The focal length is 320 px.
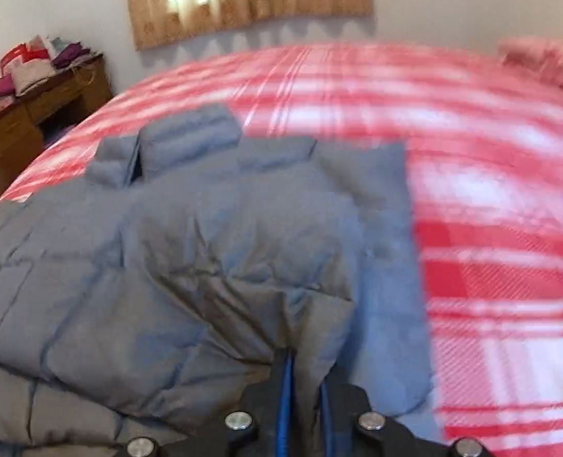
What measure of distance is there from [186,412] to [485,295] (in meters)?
0.173

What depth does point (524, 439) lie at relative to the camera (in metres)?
0.091

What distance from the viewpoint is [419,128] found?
1.128 ft

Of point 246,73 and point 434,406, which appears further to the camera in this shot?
point 246,73

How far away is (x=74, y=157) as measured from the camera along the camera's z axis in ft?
1.623

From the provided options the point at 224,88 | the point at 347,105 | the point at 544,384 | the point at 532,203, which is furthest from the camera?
the point at 224,88

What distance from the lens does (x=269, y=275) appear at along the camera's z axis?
0.431 ft

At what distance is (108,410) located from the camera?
113mm

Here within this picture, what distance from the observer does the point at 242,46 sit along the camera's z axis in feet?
5.993

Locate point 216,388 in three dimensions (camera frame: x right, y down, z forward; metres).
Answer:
(-0.027, 0.062, 0.112)

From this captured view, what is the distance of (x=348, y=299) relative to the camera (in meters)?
0.119

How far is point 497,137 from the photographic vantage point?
0.320m

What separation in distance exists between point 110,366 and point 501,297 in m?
0.215

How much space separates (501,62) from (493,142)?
806 millimetres

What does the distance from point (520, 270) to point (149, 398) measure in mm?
228

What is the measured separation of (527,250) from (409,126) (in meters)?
0.221

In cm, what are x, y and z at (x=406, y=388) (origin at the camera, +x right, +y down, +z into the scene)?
(4.9, 6.2, 10.7)

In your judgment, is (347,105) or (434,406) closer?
(434,406)

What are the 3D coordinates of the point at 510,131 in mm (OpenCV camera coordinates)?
(303, -147, 336)

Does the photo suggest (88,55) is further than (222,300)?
Yes

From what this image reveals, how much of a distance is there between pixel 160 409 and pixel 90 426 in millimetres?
41

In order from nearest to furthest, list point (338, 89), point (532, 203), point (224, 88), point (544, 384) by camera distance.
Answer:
point (544, 384)
point (532, 203)
point (338, 89)
point (224, 88)

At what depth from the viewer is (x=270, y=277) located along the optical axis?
13.1 centimetres
